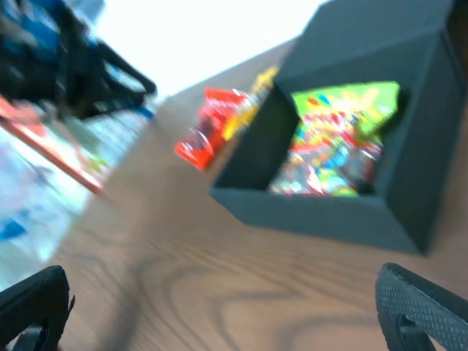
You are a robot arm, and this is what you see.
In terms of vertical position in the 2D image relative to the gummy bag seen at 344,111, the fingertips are further down.
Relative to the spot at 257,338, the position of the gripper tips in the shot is higher.
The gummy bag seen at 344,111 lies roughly 32.0 cm from the fingertips.
